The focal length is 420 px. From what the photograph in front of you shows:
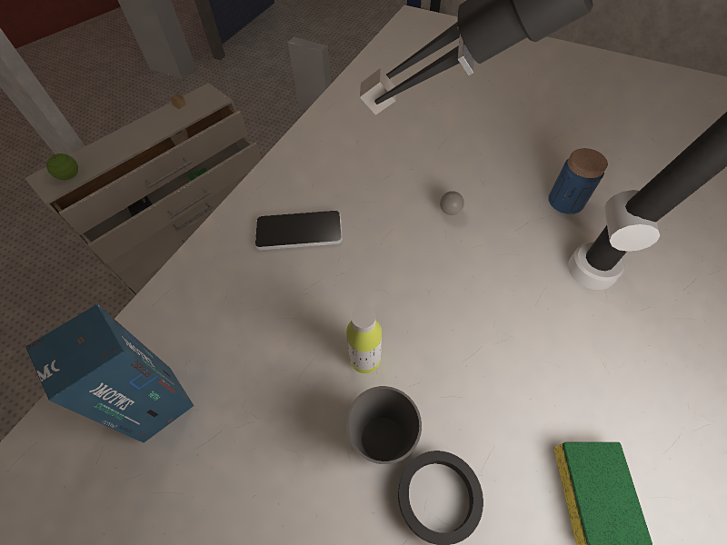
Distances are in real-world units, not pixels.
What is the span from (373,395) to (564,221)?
1.593ft

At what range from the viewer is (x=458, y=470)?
20.36 inches

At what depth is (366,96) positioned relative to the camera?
1.590 feet

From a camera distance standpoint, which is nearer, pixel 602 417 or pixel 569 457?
pixel 569 457

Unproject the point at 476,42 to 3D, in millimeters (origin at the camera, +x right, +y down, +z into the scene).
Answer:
(107, -218, 397)

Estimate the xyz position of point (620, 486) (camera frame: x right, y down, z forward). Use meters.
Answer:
(0.299, 0.249, 0.488)

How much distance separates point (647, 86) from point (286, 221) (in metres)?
0.883

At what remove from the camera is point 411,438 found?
507 millimetres

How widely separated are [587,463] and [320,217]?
541mm

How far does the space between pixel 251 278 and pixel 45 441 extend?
13.79 inches

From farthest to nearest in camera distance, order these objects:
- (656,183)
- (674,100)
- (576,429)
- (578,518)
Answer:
(674,100), (576,429), (656,183), (578,518)

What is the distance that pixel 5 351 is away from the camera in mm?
1616

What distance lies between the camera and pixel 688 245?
2.350 ft

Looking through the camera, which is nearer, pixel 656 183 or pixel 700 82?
pixel 656 183

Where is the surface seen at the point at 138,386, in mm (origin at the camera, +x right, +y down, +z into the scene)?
(-253, 128, 472)

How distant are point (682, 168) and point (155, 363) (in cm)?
67.8

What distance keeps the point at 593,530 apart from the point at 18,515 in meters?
0.681

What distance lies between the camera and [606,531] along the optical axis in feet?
1.521

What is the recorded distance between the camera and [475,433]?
0.556 metres

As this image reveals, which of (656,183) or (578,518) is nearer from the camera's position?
(578,518)

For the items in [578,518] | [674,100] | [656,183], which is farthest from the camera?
[674,100]

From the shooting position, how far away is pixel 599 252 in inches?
24.83

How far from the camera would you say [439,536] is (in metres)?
0.474
